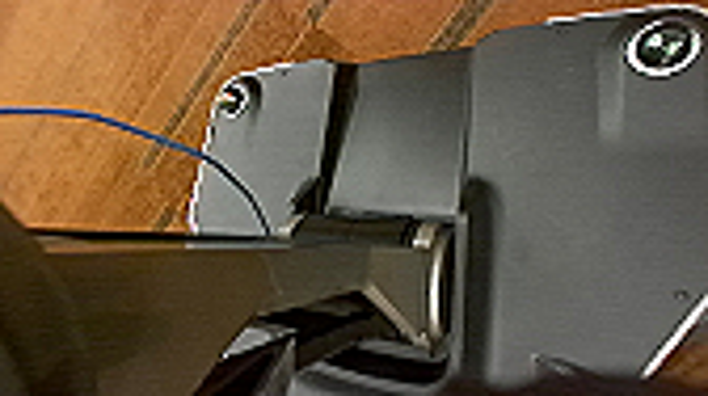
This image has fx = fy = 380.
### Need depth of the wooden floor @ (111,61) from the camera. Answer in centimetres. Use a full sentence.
The z-distance from the camera to the wooden floor @ (111,61) is 118.7 cm.

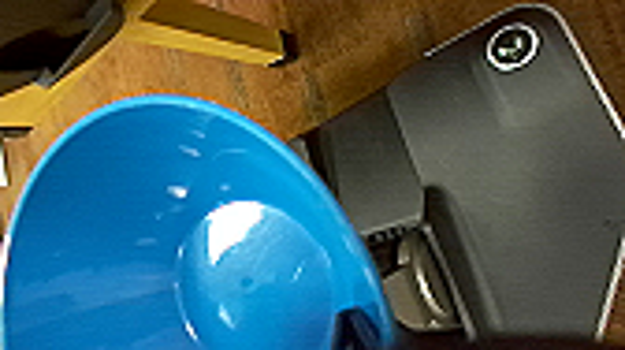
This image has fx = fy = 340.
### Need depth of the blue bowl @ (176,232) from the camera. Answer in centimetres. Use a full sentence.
The z-distance from the camera to the blue bowl @ (176,232) is 18.8 cm.

